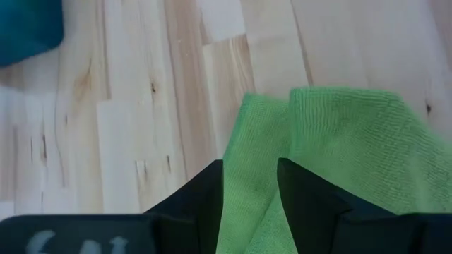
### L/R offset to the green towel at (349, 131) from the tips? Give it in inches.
3.1 inches right

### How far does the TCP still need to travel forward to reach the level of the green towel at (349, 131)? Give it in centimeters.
approx. 6.1 centimeters

